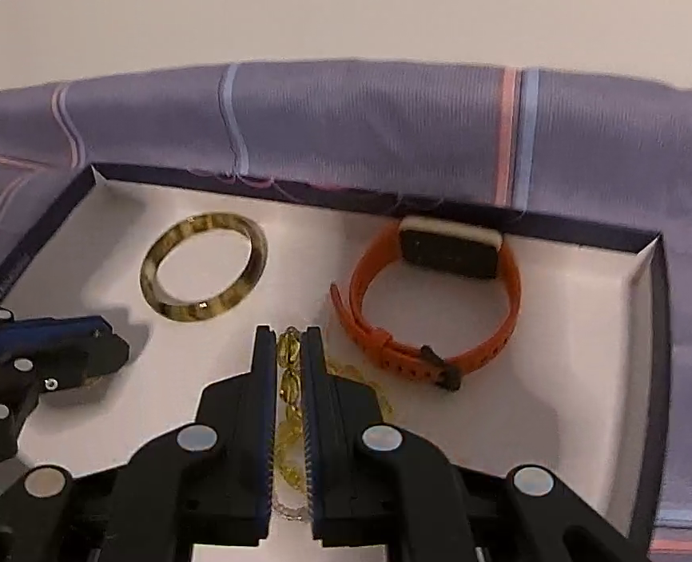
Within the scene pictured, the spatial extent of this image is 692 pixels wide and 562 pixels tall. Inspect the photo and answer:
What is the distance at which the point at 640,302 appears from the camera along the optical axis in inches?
6.58

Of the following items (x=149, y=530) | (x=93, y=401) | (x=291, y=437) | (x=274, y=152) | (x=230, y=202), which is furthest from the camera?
(x=274, y=152)

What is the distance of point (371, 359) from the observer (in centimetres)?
18.0

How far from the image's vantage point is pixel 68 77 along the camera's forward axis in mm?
336

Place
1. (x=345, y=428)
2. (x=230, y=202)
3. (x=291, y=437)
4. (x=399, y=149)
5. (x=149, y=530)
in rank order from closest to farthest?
(x=149, y=530), (x=345, y=428), (x=291, y=437), (x=230, y=202), (x=399, y=149)

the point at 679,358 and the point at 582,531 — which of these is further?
the point at 679,358

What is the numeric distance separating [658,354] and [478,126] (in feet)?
0.47

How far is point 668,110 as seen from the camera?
7.59 inches

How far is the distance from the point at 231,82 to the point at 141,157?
0.332 ft

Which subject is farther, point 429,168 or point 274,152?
point 274,152

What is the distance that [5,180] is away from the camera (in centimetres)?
32.5

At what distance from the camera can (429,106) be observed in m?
0.24

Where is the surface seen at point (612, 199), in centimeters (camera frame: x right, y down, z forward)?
(14.0, -3.7, 22.7)

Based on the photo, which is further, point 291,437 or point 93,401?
point 93,401

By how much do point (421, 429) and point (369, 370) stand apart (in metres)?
0.03

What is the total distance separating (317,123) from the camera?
26.3 cm

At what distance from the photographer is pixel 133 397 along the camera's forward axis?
0.19m

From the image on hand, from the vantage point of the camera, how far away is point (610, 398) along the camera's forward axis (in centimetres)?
15.8

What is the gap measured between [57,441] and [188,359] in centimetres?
7.4

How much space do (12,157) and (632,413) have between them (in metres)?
0.51

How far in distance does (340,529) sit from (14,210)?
340 mm

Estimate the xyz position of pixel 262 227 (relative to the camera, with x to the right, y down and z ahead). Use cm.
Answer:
(-4.0, -2.6, 23.2)

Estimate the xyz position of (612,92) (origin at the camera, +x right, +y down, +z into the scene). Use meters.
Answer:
(0.134, -0.087, 0.203)
